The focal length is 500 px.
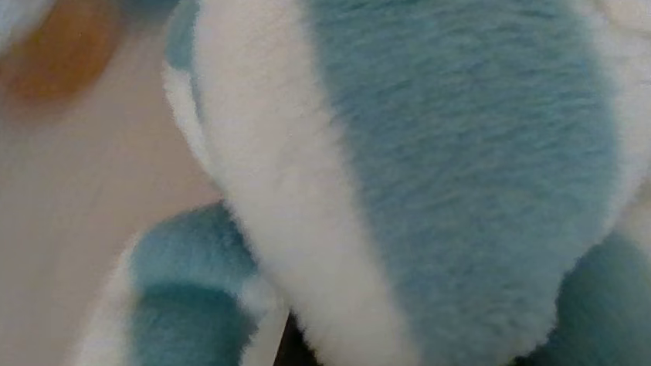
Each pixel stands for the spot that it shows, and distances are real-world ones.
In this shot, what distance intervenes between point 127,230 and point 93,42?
11.5 centimetres

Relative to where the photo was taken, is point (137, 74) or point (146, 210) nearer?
point (146, 210)

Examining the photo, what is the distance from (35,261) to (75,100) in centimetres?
9.0

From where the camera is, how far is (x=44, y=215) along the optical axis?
0.203 meters

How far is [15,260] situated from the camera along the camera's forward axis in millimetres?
191

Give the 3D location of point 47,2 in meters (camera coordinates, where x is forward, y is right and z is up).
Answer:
(0.230, -0.122, 0.079)

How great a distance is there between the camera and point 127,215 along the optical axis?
0.627ft

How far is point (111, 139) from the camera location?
221mm

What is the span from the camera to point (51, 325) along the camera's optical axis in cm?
16.9

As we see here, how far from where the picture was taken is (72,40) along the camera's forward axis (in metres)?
0.244

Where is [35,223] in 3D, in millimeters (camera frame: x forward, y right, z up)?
(201, -115, -16)

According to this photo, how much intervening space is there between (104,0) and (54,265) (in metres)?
0.139

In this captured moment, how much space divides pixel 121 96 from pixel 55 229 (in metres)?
0.072

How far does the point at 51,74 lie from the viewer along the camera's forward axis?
0.778 ft

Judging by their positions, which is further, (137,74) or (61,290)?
(137,74)

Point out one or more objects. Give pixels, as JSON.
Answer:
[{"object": "cloth", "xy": [443, 144]}]

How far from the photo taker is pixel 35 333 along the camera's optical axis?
0.551 feet
